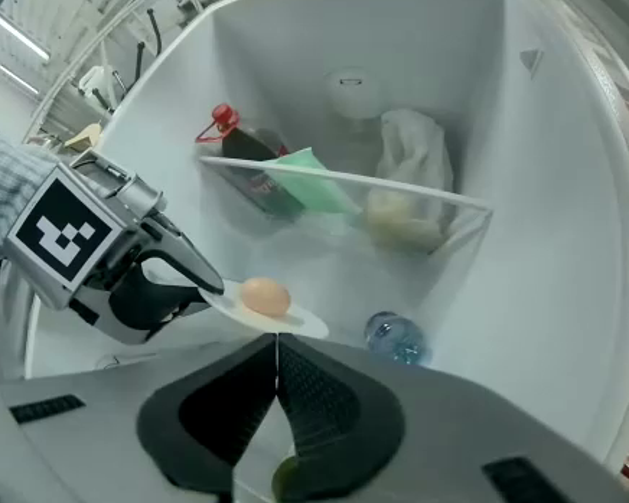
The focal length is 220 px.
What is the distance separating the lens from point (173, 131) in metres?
0.25

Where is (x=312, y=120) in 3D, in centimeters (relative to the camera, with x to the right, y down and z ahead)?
(0.2, -27.9, 42.0)

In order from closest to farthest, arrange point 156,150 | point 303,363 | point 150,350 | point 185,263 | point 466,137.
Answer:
point 303,363 → point 185,263 → point 156,150 → point 466,137 → point 150,350

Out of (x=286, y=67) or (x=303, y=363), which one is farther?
(x=286, y=67)

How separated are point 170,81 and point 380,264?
50.4 cm

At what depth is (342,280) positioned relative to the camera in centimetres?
48.6

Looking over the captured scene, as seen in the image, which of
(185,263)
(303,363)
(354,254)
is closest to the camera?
(303,363)

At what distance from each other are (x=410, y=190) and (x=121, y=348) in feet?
1.54

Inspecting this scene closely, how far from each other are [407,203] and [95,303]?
0.36 metres

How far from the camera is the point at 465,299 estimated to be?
8.38 inches

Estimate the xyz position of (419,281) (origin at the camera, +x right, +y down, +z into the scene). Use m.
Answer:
(0.207, 0.061, 0.423)

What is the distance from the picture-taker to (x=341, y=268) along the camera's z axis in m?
0.49

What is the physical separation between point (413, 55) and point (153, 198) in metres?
0.37

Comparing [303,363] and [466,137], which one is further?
[466,137]

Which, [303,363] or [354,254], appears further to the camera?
[354,254]

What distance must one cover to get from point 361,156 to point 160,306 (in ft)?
1.53

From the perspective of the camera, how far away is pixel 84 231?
81 millimetres

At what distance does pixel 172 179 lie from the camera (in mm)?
275

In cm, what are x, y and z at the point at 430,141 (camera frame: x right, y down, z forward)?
(18.5, -16.5, 30.3)

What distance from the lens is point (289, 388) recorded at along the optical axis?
0.10 m

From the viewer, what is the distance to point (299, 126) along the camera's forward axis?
448 mm

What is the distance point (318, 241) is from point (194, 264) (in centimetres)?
36.2

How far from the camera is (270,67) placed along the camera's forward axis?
309mm
